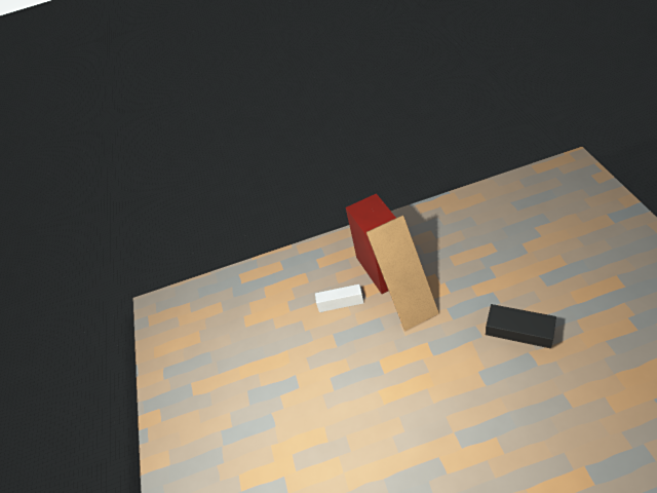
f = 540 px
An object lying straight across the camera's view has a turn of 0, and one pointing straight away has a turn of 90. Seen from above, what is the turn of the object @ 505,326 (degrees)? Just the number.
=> 21
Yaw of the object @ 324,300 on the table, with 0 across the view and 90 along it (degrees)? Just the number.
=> 7
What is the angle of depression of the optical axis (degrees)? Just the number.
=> 47
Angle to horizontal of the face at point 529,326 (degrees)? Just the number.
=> 0
